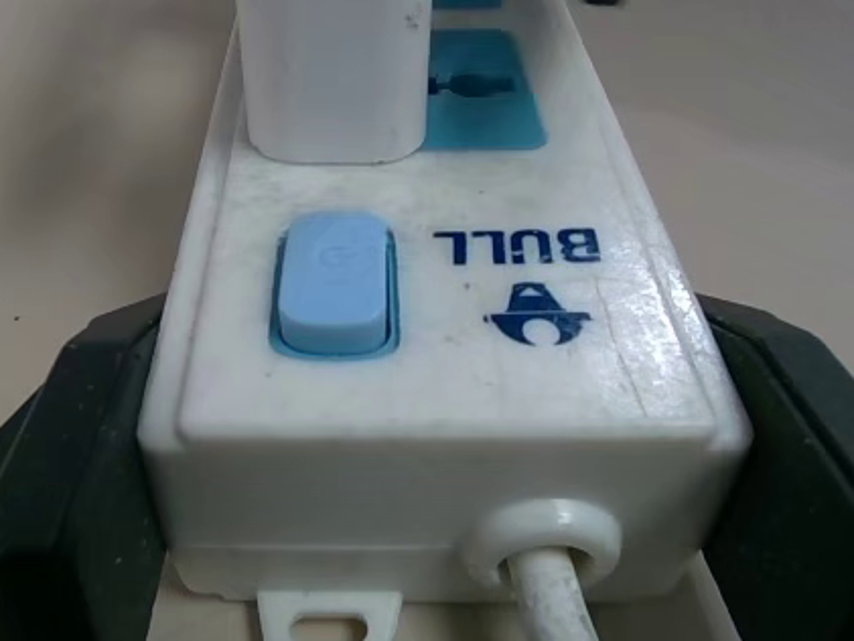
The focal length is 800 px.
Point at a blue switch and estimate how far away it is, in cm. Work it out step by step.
Position in the image: (331, 287)
Edges: (274, 285), (396, 285)
Size in the image = 396 - 274 = 122 px
True size ≈ 1.2 cm
Depth = focal length * true size / size in the image = 800 * 1.2 / 122 = 7.9 cm
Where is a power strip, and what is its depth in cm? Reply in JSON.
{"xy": [504, 355], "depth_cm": 7.6}
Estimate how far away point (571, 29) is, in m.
0.116
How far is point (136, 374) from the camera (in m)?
0.076
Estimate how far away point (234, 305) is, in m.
0.081
